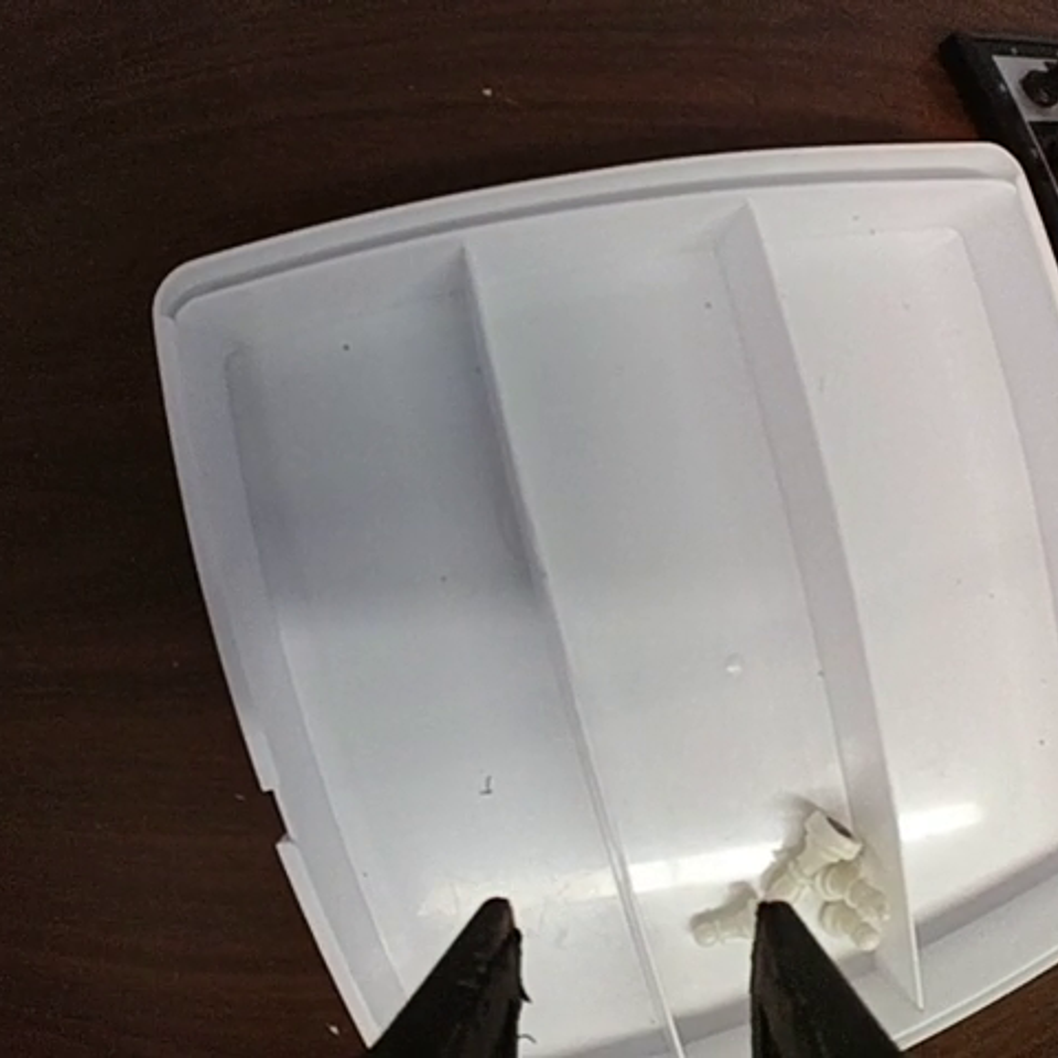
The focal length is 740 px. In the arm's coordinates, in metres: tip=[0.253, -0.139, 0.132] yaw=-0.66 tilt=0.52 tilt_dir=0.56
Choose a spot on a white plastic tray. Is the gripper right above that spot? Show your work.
White plastic tray: pixel (646, 508)
Where the gripper would land: (559, 754)
Error right in the picture ~ 0.025 m
Error up in the picture ~ 0.072 m
Picture right, in the arm's axes = (cos(yaw), sin(yaw)) = (cos(-0.66), sin(-0.66)) = (0.790, -0.613)
Picture up, in the arm's axes = (-sin(yaw), cos(yaw)) = (0.613, 0.790)
Move = error right * picture right + error up * picture up = 0.025 * (0.790, -0.613) + 0.072 * (0.613, 0.790) = (0.064, 0.042) m
Goal = tip + move = (0.253, -0.139) + (0.064, 0.042) = (0.317, -0.097) m
Distance to move = sqrt(0.064**2 + 0.042**2) = 0.077 m
Lined up (within 0.02 m)? 0.077 >= 0.02, so no
